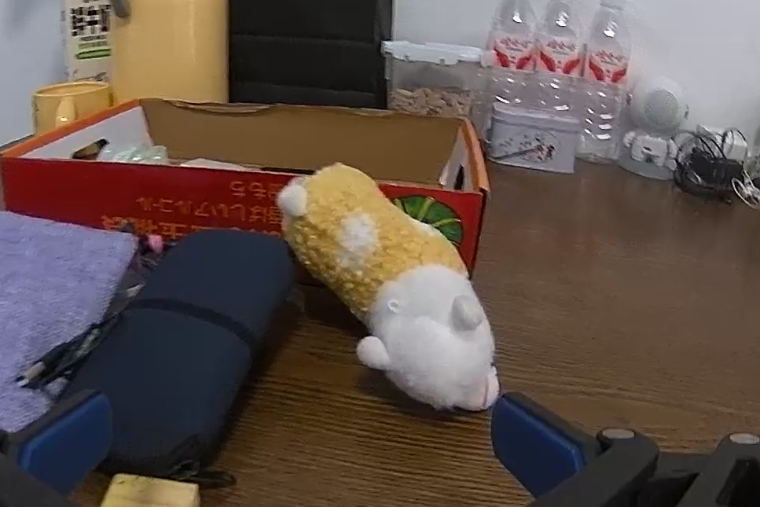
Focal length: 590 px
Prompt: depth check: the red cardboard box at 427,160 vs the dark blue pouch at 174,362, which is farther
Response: The red cardboard box is the farther one.

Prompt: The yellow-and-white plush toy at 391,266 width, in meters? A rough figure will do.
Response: Around 0.06 meters across.

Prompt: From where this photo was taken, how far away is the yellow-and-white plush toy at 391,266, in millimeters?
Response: It's about 267 millimeters away.

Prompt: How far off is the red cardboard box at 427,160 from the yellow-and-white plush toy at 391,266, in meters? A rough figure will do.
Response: I get 0.29 meters.

